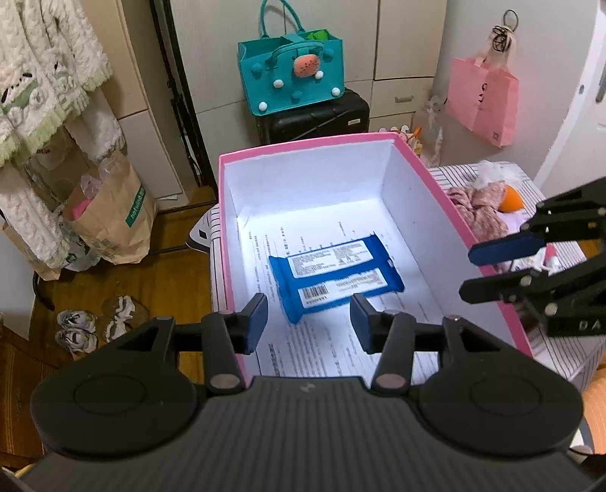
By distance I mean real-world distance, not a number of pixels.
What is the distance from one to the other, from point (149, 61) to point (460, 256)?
1.142 m

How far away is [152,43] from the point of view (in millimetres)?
785

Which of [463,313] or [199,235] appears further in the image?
[199,235]

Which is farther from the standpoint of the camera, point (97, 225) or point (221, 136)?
point (221, 136)

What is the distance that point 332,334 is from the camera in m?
0.273

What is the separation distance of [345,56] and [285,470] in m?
1.111

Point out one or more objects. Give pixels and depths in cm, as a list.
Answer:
- paper bag (114,220): 78.3 cm
- black suitcase (314,114): 80.4 cm
- teal bag (292,76): 70.8 cm
- pink box (436,192): 25.5 cm

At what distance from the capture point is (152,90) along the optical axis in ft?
2.854

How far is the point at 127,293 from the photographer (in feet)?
3.307

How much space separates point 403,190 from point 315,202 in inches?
4.50

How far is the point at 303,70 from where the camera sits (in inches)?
26.76

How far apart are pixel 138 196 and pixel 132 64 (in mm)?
491

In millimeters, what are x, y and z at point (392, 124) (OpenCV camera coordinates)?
(413, -514, 1229)

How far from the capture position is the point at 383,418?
0.048 m

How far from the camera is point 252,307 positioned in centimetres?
12.2

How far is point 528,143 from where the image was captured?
710 mm

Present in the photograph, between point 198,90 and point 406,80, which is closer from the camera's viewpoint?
point 198,90

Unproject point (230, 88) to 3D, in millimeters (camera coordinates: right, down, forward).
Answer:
(-255, -484, 840)
